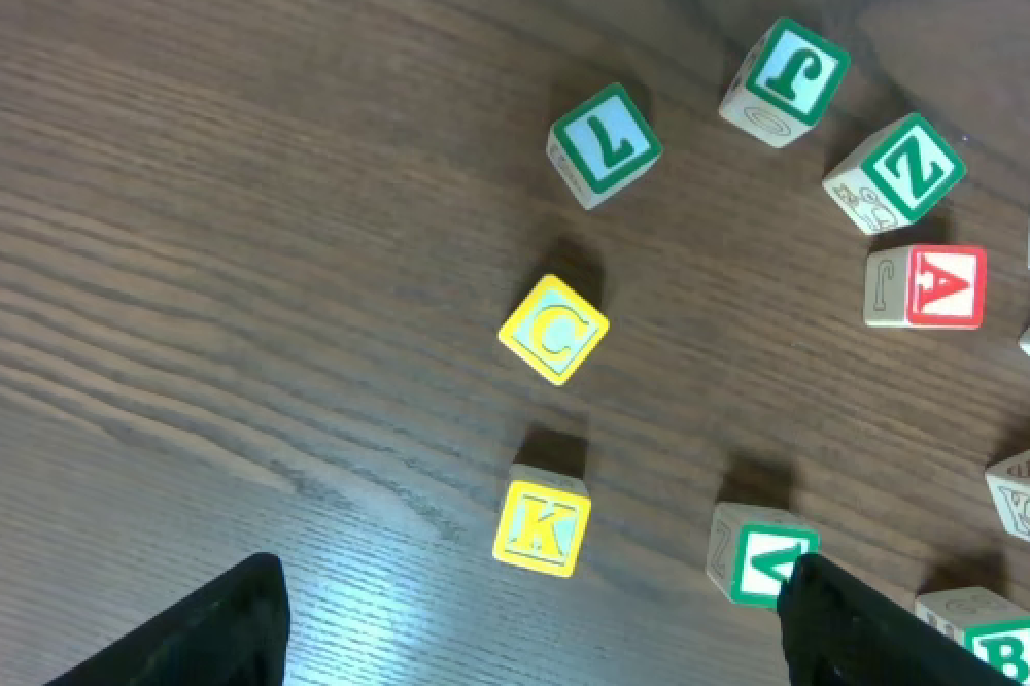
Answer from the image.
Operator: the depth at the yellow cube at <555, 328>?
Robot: ~23.9cm
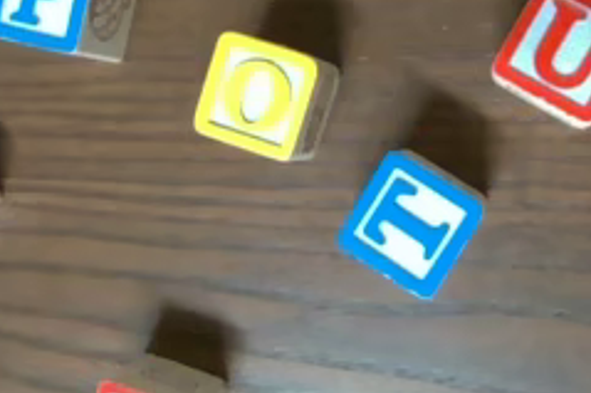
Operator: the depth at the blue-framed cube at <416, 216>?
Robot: ~21.4cm
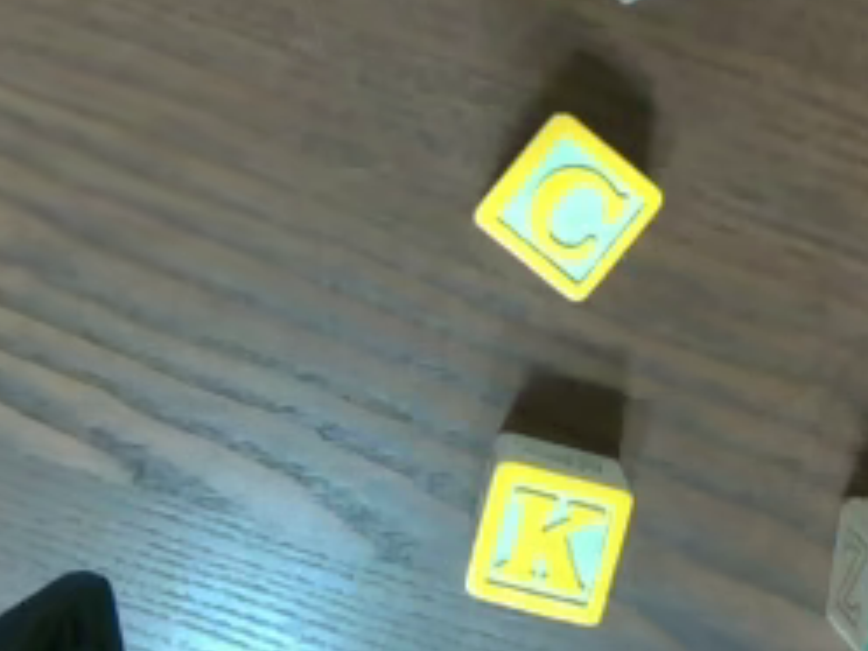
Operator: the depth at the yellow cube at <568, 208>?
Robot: ~24.0cm
